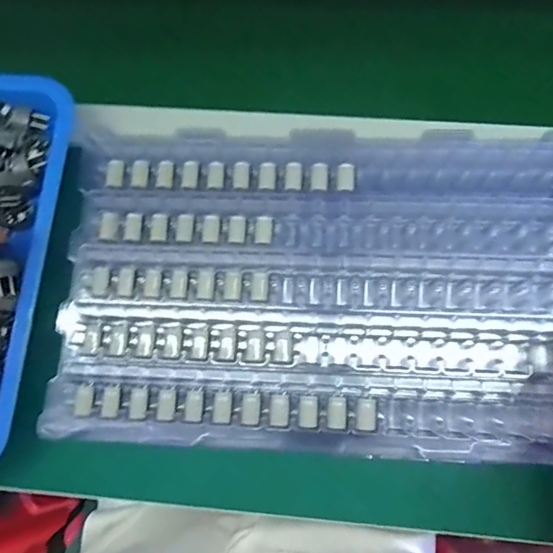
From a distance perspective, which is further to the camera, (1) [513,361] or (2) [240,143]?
(2) [240,143]

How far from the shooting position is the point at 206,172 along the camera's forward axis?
1.178ft

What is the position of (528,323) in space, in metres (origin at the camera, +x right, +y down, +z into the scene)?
(0.175, 0.032, 0.297)

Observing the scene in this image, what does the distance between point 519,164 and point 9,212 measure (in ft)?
1.37

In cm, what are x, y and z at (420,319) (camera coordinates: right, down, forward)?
(10.4, 3.0, 31.4)

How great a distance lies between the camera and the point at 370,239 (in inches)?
13.13

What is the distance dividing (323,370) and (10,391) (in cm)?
23.3

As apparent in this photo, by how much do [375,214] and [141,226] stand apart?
17.6 centimetres

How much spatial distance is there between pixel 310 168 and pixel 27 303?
242 millimetres

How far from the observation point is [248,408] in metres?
0.31

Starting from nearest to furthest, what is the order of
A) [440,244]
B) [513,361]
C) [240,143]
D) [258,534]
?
[513,361], [440,244], [240,143], [258,534]

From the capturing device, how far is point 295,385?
31.5cm

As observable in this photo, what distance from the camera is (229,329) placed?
1.083ft

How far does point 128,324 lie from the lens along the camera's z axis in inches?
13.52

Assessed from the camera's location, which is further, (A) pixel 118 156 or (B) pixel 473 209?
(A) pixel 118 156

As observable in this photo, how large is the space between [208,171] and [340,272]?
12.8cm

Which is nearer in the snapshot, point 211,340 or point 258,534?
point 211,340

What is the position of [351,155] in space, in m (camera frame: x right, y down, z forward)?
(0.059, -0.092, 0.345)

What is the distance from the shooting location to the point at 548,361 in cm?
28.9

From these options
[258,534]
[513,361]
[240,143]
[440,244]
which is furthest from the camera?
[258,534]

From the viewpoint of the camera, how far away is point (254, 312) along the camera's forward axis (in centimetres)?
33.0

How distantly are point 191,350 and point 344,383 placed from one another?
0.11m

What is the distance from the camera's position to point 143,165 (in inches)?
14.50
